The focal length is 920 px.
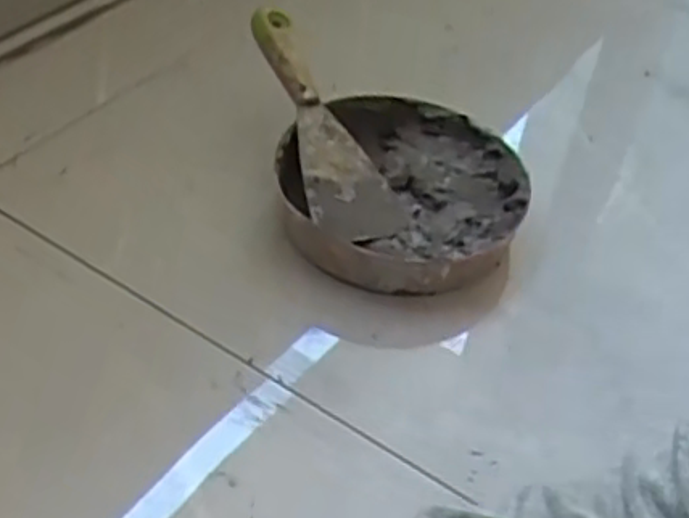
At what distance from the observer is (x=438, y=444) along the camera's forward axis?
50.9cm

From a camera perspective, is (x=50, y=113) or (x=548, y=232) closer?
(x=548, y=232)

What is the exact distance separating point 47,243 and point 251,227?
0.134 metres

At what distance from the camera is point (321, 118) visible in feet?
2.152

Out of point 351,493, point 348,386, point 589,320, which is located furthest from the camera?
point 589,320

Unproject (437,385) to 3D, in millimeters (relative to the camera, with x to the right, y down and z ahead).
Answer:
(54, 74, 541)

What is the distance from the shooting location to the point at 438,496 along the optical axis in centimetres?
48.6

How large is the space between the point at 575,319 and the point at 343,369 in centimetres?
15.7

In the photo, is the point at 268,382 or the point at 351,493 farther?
the point at 268,382

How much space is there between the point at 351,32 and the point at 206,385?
2.140ft

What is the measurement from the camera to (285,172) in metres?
0.612

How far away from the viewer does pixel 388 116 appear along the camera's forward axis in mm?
696

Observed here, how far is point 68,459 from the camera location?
0.495 meters

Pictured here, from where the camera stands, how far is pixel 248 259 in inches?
24.20

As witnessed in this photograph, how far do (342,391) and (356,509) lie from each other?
0.078 meters

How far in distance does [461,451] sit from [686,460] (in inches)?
11.53

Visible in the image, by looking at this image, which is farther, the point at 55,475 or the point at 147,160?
the point at 147,160

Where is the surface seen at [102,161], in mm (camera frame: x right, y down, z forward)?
(-171, -69, 654)

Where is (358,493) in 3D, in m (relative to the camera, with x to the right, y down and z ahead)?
(0.007, 0.122, 0.479)

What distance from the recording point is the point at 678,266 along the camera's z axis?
0.622 metres

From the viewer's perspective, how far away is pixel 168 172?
2.159 ft

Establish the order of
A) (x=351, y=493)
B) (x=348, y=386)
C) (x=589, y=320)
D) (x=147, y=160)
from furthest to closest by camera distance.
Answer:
(x=147, y=160), (x=589, y=320), (x=348, y=386), (x=351, y=493)

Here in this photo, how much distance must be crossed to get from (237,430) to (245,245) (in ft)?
0.503
